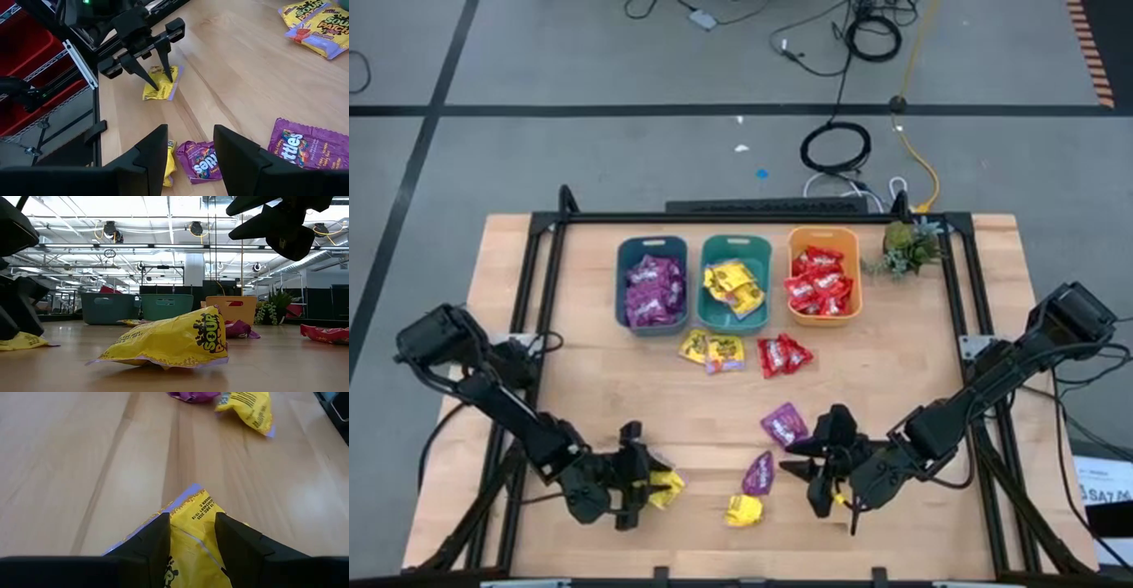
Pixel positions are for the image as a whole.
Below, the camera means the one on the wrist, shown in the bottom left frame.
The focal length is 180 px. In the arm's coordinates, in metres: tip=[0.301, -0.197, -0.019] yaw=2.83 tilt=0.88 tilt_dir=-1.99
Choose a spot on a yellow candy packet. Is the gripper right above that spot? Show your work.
Yellow candy packet: pixel (190, 520)
Spot straight below the gripper: (192, 522)
Offset right in the image ≈ -0.003 m
Offset up in the image ≈ -0.001 m
Image right, in the arm's axes = (cos(yaw), sin(yaw)) = (cos(2.83), sin(2.83)) = (-0.952, 0.307)
Image up, in the arm's axes = (-sin(yaw), cos(yaw)) = (-0.307, -0.952)
Move = offset right × image right + offset up × image up = -0.003 × (-0.952, 0.307) + (-0.001) × (-0.307, -0.952) = (0.003, 0.000) m
Goal = tip + move = (0.301, -0.197) + (0.003, 0.000) = (0.304, -0.197) m
Length of the move = √(0.003² + 0.000²) = 0.003 m
Lined up (within 0.02 m)? 0.003 < 0.02, so yes
